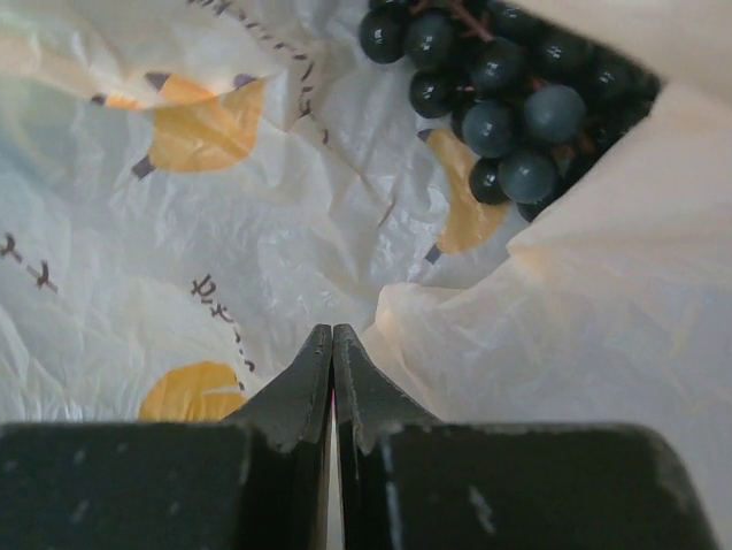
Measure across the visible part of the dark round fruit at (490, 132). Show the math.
Physical size ≈ 1.9 cm
Edges: (490, 101), (490, 157)
Size in pixels = 157 - 101 = 56 px
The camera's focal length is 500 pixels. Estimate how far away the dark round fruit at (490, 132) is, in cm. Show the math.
Depth = focal length × physical size / size in pixels = 500 × 1.9 / 56 = 17.0 cm
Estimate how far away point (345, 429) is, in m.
0.075
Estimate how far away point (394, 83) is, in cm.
19.8
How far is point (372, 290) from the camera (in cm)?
19.1
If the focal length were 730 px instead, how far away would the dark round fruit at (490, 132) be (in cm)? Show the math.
Depth = focal length × physical size / size in pixels = 730 × 1.9 / 56 = 24.8 cm
